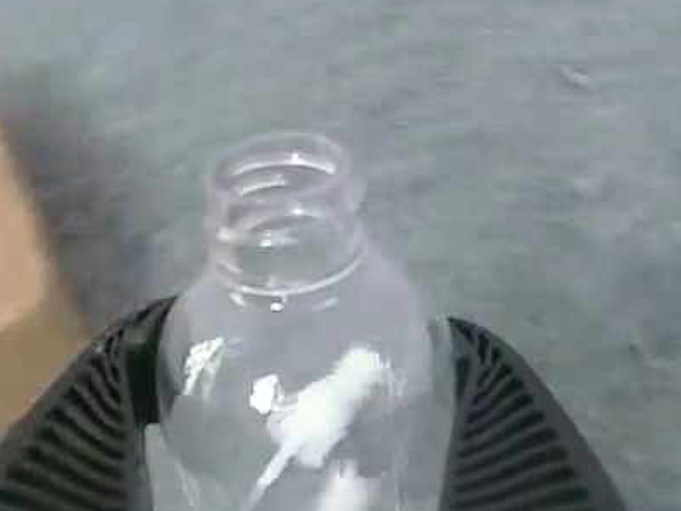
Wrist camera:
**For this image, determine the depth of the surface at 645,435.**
around 25.3 cm

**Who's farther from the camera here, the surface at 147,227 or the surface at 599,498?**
the surface at 147,227

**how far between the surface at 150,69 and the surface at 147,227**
around 10.0 cm

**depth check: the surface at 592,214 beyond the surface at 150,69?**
no

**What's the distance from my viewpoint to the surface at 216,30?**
around 39.7 cm

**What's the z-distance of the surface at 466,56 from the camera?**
around 36.0 cm

